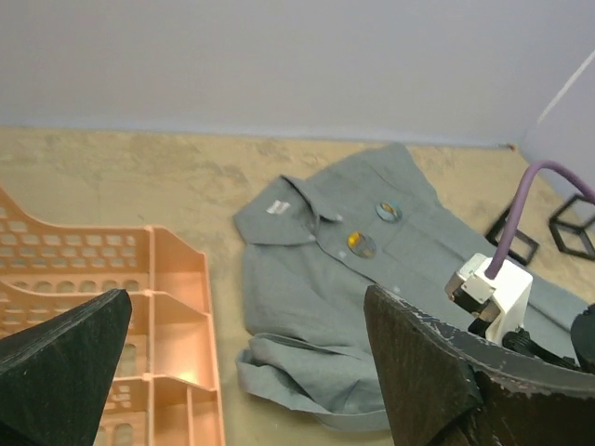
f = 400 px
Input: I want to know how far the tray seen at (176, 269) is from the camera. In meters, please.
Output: 0.469 meters.
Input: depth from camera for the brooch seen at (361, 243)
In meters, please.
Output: 0.604 meters.
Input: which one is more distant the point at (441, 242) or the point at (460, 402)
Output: The point at (441, 242).
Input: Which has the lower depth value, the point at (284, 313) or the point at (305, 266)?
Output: The point at (284, 313).
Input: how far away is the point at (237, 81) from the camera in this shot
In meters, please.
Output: 0.653 meters.
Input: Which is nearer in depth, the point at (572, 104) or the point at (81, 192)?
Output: The point at (81, 192).
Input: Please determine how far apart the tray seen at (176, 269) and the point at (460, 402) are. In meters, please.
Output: 0.430 meters.
